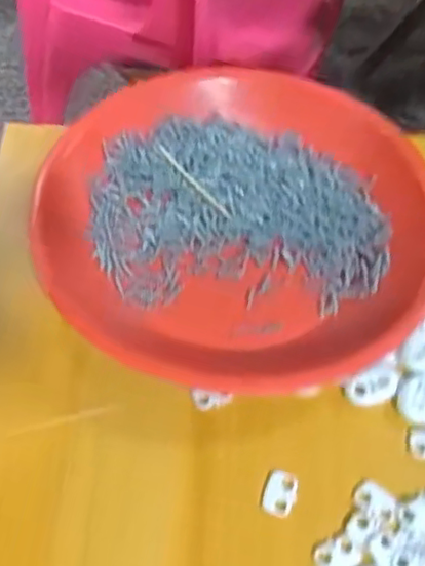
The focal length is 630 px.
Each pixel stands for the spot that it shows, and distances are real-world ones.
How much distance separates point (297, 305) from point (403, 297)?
1.88 inches

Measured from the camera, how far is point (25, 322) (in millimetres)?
287

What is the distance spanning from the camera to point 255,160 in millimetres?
354

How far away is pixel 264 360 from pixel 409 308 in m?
0.066

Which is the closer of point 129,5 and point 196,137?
point 196,137

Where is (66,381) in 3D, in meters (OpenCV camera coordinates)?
(-0.066, 0.045, 0.275)

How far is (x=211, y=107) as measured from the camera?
0.360 m

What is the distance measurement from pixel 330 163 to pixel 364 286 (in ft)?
0.261

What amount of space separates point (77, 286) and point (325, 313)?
0.121 meters

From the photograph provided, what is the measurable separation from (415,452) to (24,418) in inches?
6.76

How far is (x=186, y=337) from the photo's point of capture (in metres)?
0.297

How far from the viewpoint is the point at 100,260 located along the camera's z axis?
314 mm

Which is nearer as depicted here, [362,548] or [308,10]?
[362,548]

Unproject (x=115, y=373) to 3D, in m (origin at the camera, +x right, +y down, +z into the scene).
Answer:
(-0.044, 0.041, 0.277)

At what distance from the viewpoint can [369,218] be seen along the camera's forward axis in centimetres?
33.7

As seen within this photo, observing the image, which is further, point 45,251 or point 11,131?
point 11,131

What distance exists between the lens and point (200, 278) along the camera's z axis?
0.318 m

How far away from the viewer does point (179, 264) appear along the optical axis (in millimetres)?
322

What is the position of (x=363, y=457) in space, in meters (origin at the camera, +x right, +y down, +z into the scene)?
(0.065, 0.076, 0.273)

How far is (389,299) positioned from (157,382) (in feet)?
0.368

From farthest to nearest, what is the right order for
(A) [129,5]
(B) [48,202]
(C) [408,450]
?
(A) [129,5]
(B) [48,202]
(C) [408,450]

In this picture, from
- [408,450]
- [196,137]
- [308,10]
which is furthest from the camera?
[308,10]

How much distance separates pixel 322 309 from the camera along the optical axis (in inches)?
12.40
